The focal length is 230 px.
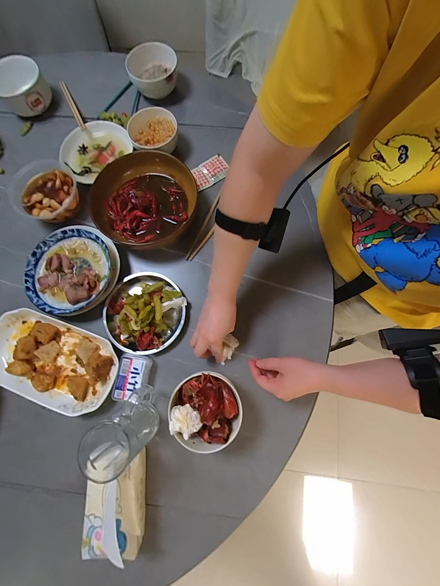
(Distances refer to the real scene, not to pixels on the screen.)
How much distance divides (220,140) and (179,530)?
0.874 metres

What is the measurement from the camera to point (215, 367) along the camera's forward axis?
0.456 meters

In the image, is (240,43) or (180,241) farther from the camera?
(240,43)

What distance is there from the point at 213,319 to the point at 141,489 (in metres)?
0.317

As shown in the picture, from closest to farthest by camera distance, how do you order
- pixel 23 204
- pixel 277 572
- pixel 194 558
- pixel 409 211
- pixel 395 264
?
pixel 409 211
pixel 395 264
pixel 194 558
pixel 23 204
pixel 277 572

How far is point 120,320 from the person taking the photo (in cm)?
45.5

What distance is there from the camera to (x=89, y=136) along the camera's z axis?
0.576m

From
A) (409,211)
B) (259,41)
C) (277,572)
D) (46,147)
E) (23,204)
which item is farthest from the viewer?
(277,572)

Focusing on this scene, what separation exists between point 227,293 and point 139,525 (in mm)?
409

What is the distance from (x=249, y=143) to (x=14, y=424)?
2.111 feet

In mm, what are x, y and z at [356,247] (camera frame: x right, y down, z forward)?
(216, -72, 357)

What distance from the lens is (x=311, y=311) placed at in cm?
48.3

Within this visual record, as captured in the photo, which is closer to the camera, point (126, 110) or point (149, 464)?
point (149, 464)

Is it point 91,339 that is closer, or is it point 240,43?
point 91,339

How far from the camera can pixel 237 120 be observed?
0.604 metres

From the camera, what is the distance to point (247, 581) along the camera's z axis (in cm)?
145.9

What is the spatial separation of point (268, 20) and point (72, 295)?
1.441 meters

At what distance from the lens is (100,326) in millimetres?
478

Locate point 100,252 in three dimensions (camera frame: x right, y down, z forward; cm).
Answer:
(-26.4, -8.8, 49.6)

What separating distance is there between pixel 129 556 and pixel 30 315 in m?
0.469

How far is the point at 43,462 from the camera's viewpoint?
1.399ft

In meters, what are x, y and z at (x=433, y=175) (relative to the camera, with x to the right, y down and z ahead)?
(0.189, -0.104, 0.200)

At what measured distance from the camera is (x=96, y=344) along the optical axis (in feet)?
1.522
